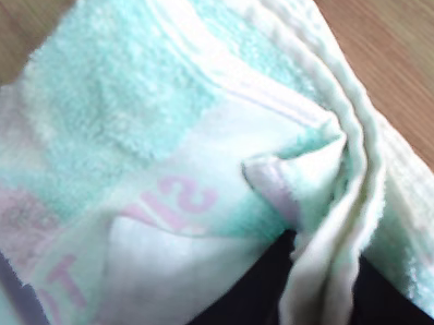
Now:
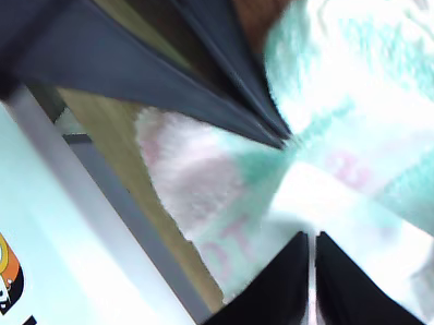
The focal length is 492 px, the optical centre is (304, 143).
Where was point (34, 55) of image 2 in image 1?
out of view
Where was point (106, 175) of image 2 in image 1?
hidden
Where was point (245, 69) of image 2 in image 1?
moved
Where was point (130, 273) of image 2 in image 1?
out of view
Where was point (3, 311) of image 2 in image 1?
out of view
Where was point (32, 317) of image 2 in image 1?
out of view
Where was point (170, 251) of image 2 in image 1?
hidden
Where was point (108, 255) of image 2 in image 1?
out of view
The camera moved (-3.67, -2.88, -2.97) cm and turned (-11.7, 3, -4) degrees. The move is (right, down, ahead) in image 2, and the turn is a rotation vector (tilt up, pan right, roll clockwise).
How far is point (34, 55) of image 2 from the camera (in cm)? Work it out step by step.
Match in image 1: out of view, so can't triangulate
Depth ≈ 10.4 cm
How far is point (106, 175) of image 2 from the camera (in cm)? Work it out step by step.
Match in image 1: hidden, so can't triangulate
Depth ≈ 23.4 cm
